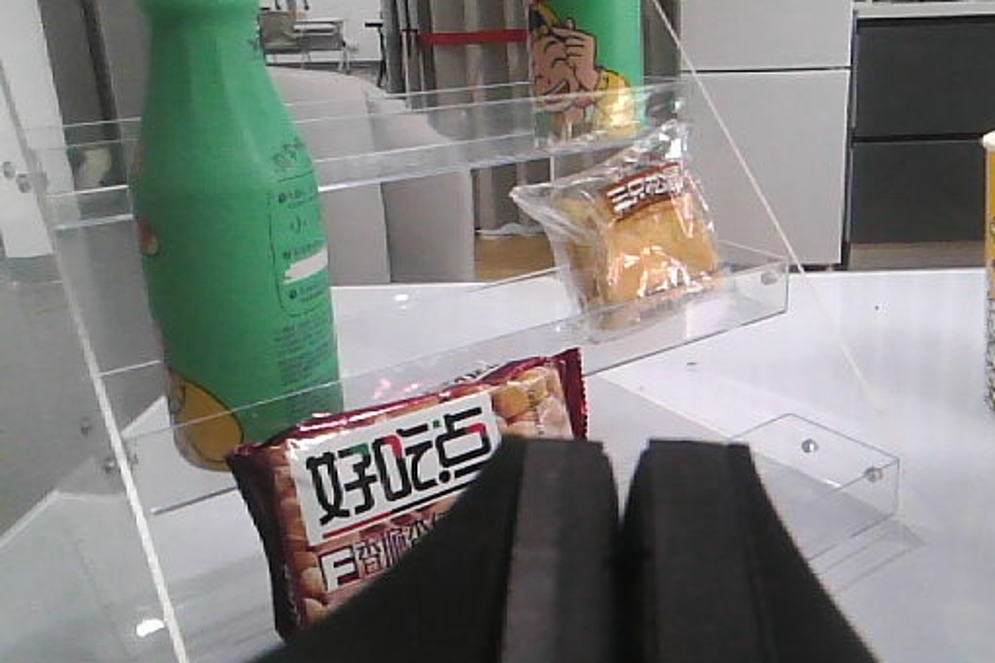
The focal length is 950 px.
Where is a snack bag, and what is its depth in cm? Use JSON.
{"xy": [344, 490], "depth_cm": 33.9}
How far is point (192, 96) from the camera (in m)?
0.340
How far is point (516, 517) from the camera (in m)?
0.095
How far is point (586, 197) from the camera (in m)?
0.493
